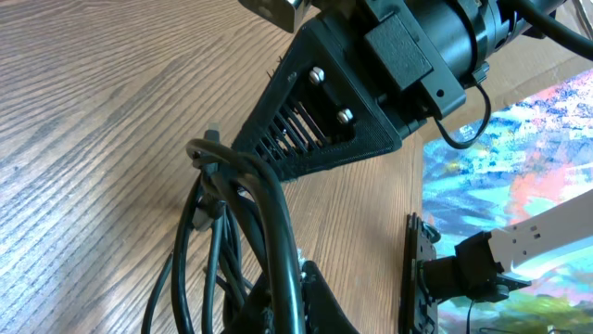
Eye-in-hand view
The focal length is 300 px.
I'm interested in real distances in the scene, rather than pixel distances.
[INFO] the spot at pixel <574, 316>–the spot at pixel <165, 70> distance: 167 cm
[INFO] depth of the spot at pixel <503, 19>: 15 cm
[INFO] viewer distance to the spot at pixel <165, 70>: 34 cm
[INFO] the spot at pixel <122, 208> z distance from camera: 25 cm
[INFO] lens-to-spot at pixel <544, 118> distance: 83 cm
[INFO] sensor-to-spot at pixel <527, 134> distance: 87 cm
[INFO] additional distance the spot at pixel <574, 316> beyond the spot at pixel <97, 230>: 96 cm
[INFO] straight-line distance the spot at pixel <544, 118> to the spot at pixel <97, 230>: 105 cm
